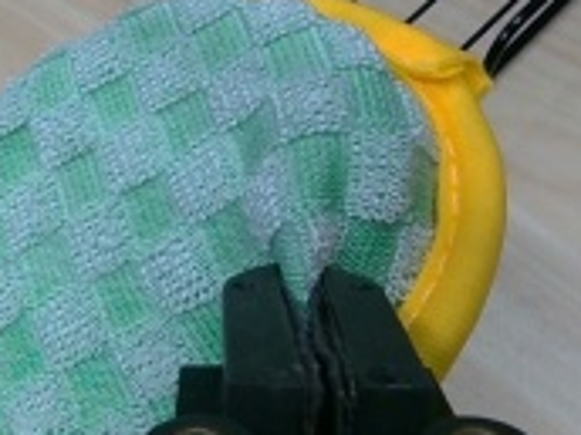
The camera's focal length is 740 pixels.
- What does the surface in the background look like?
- It is a light, greyish-beige surface that looks like wood.
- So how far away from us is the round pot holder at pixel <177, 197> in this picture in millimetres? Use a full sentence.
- From the lens, the round pot holder at pixel <177, 197> is about 113 millimetres away.
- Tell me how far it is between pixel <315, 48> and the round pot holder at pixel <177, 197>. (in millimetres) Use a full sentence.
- The estimated distance from the round pot holder at pixel <177, 197> to pixel <315, 48> is 31 millimetres.
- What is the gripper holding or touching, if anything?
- A green and grey checkered cloth item
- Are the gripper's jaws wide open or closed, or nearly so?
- Closed or nearly closed
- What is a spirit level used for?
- It is used to check whether a surface is perfectly horizontal or vertical.
